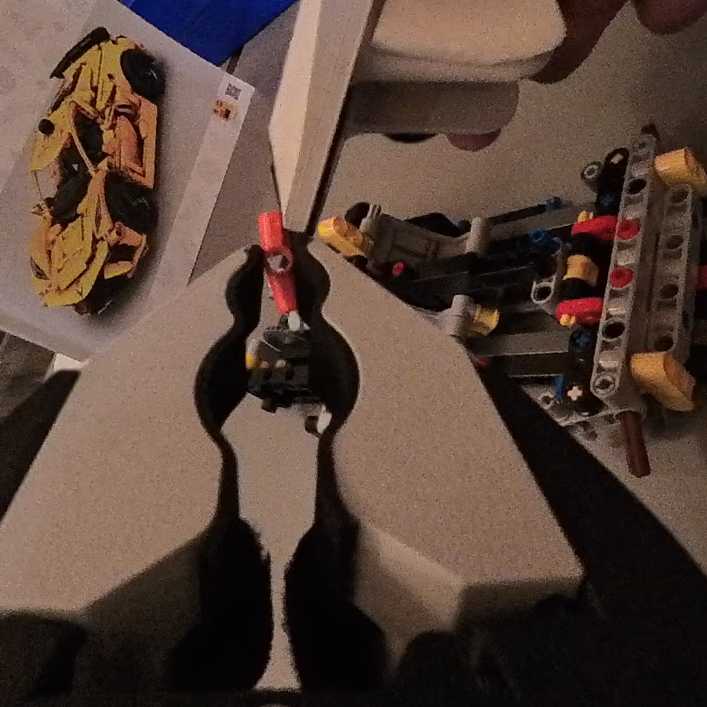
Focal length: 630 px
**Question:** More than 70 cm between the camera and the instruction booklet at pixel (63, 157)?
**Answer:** no

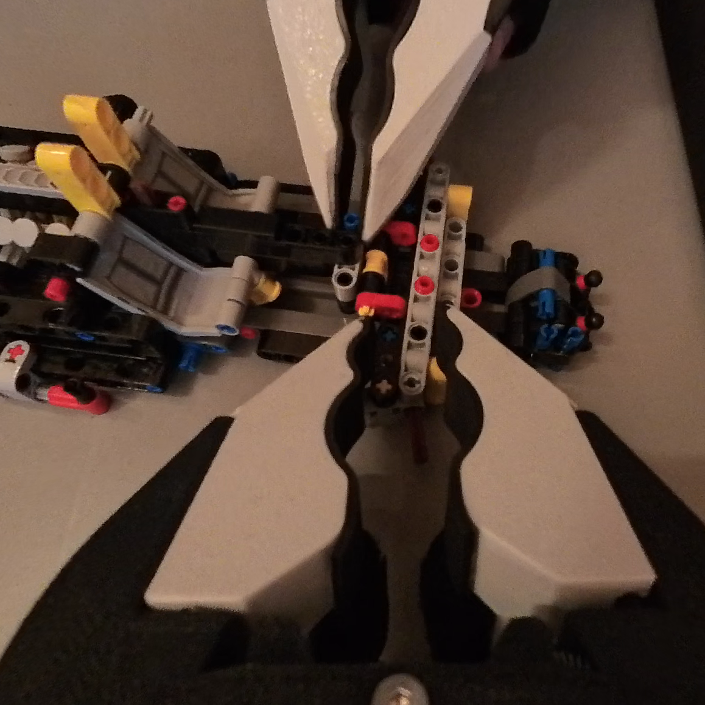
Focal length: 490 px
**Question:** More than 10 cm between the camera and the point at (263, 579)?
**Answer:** no

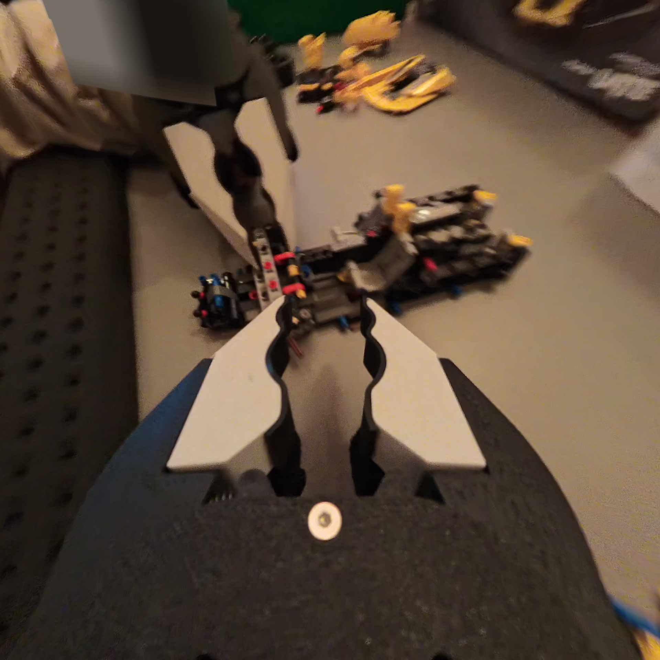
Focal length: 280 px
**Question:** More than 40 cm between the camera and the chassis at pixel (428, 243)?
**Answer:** no

